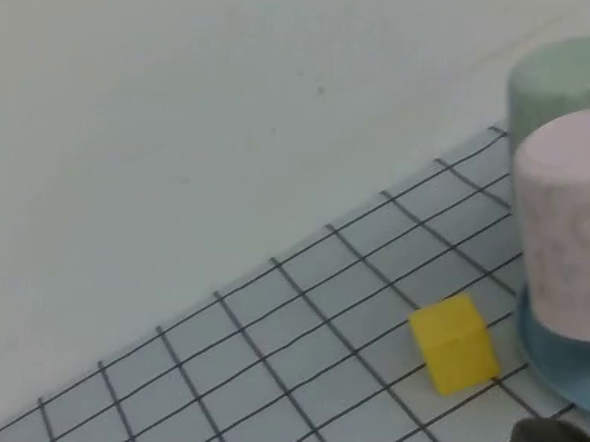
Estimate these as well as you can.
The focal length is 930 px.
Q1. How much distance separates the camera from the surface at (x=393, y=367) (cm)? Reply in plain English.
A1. It's about 61.0 cm away.

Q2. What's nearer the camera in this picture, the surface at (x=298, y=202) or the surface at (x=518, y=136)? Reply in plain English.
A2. The surface at (x=518, y=136) is closer to the camera.

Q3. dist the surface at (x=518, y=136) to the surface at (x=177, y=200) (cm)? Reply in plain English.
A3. Roughly 29.0 cm in a straight line.

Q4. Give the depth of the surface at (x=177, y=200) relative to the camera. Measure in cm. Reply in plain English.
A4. The surface at (x=177, y=200) sits about 71.5 cm away.

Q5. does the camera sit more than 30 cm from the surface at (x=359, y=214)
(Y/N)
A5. Y

